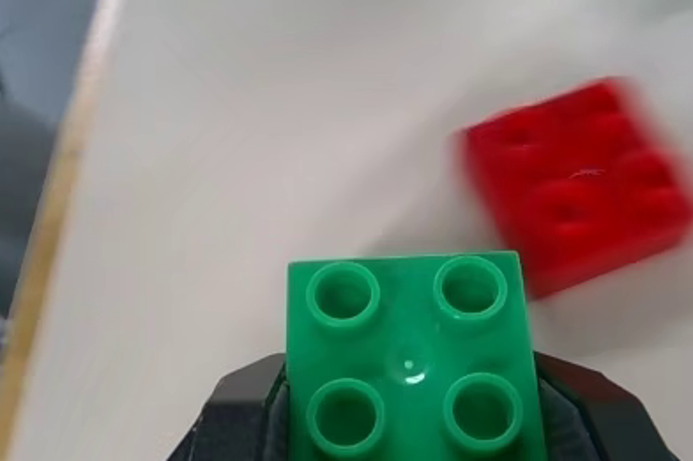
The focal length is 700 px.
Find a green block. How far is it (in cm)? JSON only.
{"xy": [418, 371], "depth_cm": 8.5}
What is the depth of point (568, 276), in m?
0.110
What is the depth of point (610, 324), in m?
0.112
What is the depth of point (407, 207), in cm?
12.7
